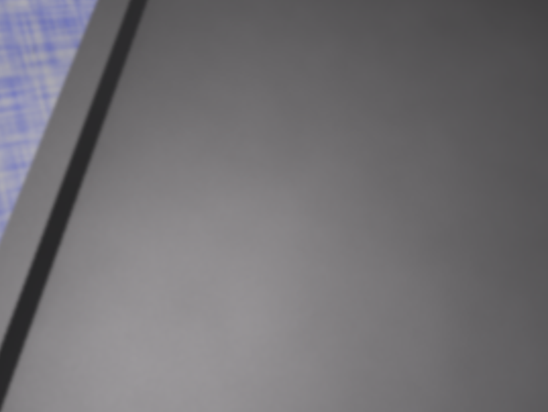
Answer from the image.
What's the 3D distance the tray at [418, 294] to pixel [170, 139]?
around 3.0 inches

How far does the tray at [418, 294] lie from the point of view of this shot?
around 6.9 inches

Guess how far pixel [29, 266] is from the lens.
around 5.2 inches

